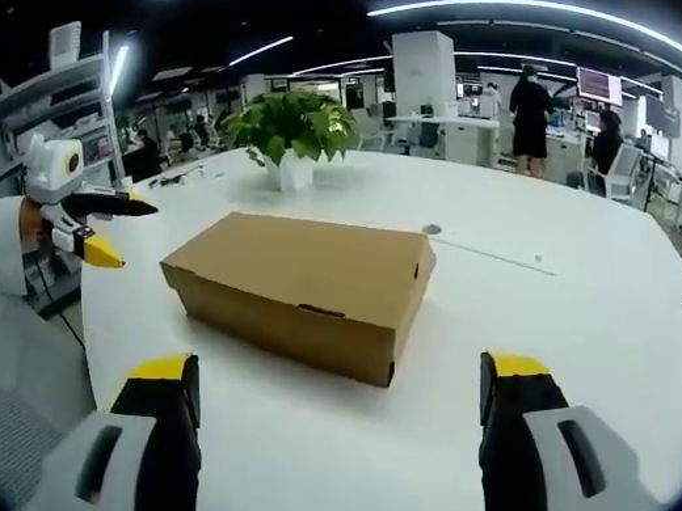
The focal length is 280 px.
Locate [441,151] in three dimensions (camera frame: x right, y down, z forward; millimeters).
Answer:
(1658, -1689, 4096)

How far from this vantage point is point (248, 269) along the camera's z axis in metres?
0.273

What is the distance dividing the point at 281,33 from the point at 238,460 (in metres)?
6.011

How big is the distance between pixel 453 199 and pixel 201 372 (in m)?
0.632

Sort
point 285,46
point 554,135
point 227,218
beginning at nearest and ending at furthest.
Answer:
point 227,218 < point 554,135 < point 285,46

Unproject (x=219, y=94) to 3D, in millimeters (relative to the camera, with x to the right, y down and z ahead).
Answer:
(-2942, -3845, 5393)

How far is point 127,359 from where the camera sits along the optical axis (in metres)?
0.264

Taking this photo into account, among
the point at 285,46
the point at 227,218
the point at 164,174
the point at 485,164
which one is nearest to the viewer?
the point at 227,218

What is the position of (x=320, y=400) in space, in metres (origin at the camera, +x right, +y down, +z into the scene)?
(-0.019, 0.138, 0.237)

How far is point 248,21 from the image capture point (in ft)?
10.570

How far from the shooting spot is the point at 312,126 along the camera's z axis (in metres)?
0.649

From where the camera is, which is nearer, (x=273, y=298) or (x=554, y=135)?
(x=273, y=298)

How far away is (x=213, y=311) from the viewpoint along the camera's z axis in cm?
30.1

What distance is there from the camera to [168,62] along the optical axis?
385.4 centimetres

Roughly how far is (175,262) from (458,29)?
606.5 cm

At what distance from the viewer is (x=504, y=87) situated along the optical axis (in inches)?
184.46

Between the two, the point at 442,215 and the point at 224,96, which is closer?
the point at 442,215

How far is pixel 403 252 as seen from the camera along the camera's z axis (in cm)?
28.0

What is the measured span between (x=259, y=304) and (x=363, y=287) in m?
0.097

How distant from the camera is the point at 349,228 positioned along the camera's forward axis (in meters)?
0.335

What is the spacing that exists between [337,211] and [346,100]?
231.43 inches

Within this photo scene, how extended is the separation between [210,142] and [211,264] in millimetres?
5910

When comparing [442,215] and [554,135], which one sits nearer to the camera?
[442,215]
